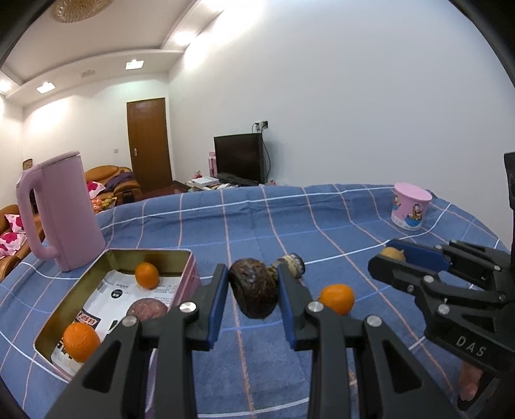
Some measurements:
To grasp the dark wrinkled fruit @ (x=254, y=290), the gripper must open about 0.9 inches.
The dark wrinkled fruit @ (x=254, y=290) and the pink cup @ (x=412, y=201) are 16.1 inches apart.
Checking the pink cup @ (x=412, y=201) against the dark wrinkled fruit @ (x=254, y=290), the farther from the camera turns out to be the pink cup.
